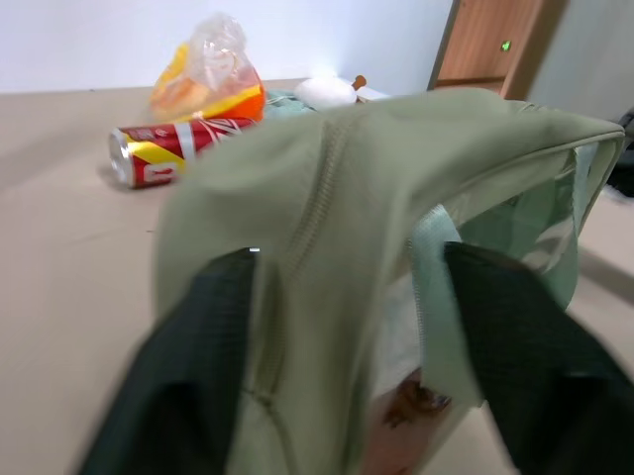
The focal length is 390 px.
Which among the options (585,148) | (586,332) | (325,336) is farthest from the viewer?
(585,148)

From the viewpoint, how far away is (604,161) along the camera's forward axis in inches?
6.49

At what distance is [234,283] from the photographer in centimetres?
8.4

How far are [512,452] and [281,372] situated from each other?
59 millimetres

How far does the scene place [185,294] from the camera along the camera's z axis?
3.07 inches

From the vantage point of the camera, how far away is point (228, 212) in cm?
10.9

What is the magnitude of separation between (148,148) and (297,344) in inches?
11.20

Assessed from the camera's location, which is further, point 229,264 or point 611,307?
point 611,307

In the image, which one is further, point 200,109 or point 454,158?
point 200,109

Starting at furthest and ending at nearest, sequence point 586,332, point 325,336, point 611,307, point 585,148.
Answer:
point 611,307 > point 585,148 > point 325,336 > point 586,332

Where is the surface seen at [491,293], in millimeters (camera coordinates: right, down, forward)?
(35, 11, 79)

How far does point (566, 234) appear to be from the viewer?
152mm

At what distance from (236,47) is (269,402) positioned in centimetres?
38.2

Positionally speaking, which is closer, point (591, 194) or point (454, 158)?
point (454, 158)

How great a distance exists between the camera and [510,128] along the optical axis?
0.117 meters

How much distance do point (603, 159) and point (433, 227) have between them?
0.374 ft

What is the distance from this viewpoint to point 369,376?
0.095 m

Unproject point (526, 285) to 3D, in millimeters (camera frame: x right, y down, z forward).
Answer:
(41, 9, 77)

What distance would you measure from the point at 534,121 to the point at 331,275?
0.279 ft

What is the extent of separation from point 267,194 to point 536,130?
8.8cm

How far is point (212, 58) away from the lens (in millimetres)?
403

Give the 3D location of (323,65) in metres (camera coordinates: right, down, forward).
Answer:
(0.015, -0.393, 0.884)

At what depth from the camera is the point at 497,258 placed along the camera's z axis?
0.089m
